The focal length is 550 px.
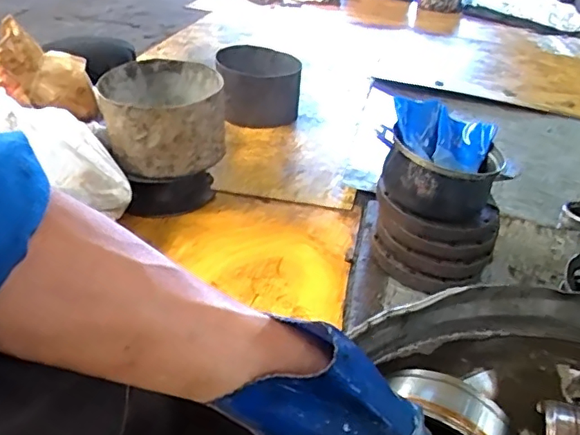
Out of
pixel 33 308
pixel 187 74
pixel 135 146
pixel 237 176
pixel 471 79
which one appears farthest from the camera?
pixel 471 79

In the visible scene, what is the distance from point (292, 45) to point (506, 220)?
1.62 metres

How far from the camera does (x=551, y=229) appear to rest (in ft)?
4.15

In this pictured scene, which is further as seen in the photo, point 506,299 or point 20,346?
point 506,299

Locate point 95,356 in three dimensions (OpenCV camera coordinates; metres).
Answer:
(-0.116, 0.083, 0.342)

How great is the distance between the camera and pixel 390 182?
1.13 m

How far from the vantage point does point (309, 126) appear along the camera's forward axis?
185.2 centimetres

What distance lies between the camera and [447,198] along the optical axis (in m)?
1.05

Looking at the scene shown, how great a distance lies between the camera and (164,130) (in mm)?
1255

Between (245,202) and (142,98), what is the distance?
0.37m

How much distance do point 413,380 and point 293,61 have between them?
1.51 metres

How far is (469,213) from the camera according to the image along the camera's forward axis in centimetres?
109.1

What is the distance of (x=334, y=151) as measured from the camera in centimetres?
192.6

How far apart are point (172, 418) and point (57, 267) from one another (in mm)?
286

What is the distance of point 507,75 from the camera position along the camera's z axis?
234.9 cm

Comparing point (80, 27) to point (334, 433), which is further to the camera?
point (80, 27)

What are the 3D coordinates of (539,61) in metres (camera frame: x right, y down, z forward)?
(1.180, -0.736, 2.499)

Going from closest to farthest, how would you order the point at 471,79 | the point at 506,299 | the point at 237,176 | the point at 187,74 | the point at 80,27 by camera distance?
the point at 506,299, the point at 187,74, the point at 237,176, the point at 471,79, the point at 80,27

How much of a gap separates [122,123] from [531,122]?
1.45 m

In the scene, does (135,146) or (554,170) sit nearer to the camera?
(135,146)

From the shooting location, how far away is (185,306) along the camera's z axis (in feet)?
1.19

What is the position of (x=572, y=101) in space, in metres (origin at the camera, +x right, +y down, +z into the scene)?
(1.181, -0.486, 2.198)

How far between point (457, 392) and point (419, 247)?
2.140 ft
